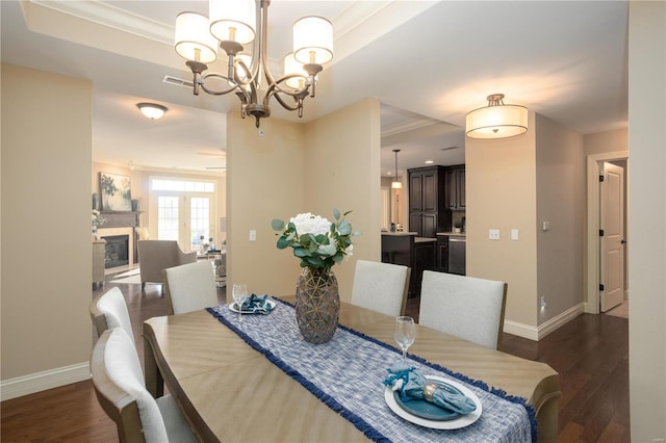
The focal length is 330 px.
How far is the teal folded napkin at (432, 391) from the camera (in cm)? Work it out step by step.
Edges: (386, 369), (472, 412)
Real size ≈ 27.3 cm
Size in pixels = √((472 - 386)² + (412 - 369)²) = 96 px
Depth = focal length × real size / size in pixels = 330 × 27.3 / 96 = 93.8 cm
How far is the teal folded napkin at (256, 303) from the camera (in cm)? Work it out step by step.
Edges: (241, 305), (272, 307)
Real size ≈ 18.3 cm
Size in pixels = √((272 - 241)² + (307 - 305)²) = 31 px
Depth = focal length × real size / size in pixels = 330 × 18.3 / 31 = 194.8 cm
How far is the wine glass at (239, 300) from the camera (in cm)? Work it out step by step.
Edges: (240, 283), (240, 321)
Real size ≈ 20.4 cm
Size in pixels = 321 - 283 = 38 px
Depth = focal length × real size / size in pixels = 330 × 20.4 / 38 = 177.2 cm
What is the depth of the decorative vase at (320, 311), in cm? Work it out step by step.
Edges: (317, 269), (317, 344)
Real size ≈ 32.1 cm
Size in pixels = 344 - 269 = 75 px
Depth = focal length × real size / size in pixels = 330 × 32.1 / 75 = 141.2 cm
